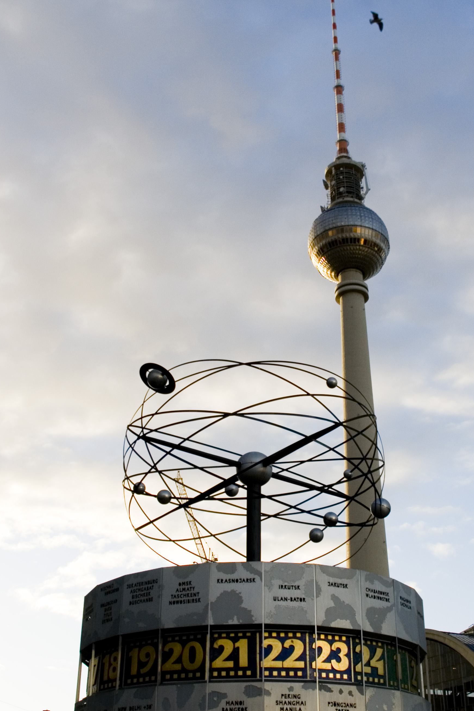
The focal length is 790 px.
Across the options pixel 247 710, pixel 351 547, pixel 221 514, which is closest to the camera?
pixel 247 710

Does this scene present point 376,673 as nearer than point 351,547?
Yes

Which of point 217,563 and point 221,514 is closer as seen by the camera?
point 217,563

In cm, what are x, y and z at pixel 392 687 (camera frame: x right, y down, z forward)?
(395, 844, 1984)

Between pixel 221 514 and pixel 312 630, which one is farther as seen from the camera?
pixel 221 514

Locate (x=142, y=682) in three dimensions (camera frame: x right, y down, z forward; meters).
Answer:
(-2.29, 8.00, 19.39)

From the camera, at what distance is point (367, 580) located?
2054 centimetres

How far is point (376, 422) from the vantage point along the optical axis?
812 inches

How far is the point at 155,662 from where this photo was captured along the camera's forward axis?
1936 centimetres

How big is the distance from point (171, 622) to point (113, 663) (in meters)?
2.23

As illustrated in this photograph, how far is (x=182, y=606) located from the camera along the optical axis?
19.5m

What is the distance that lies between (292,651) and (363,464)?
44.3m

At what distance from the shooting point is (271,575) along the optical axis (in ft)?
64.2

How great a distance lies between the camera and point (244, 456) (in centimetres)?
2176

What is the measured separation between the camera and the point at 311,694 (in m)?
18.5

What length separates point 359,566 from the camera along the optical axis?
66656 millimetres

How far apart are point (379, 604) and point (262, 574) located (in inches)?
132

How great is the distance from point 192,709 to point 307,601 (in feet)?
12.0

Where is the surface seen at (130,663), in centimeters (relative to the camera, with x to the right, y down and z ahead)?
(-264, 769, 1983)

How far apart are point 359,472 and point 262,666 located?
22.9ft

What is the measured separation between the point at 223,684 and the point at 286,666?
5.07ft

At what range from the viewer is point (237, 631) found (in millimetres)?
19076

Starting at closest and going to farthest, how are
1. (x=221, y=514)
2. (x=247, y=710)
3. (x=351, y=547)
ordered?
(x=247, y=710), (x=221, y=514), (x=351, y=547)
